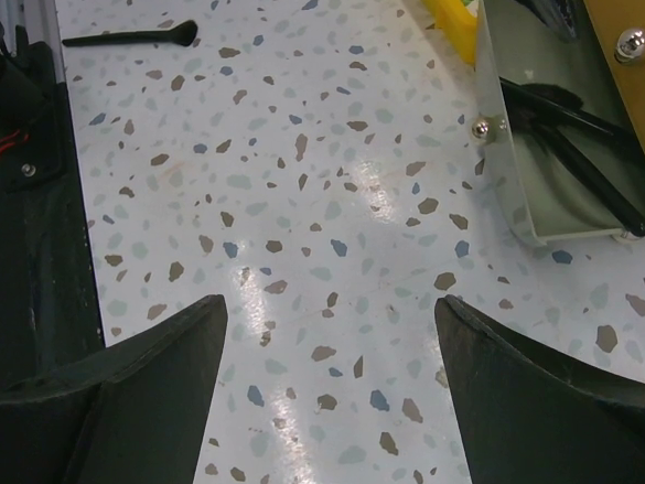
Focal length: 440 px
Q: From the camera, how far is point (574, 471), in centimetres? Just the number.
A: 6
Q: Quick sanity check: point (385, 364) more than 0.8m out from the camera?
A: No
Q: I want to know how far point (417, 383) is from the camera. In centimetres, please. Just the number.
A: 34
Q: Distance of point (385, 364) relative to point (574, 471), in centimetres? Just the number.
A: 30
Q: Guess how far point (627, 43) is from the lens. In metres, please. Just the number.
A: 0.26
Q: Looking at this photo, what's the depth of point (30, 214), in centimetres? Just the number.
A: 46
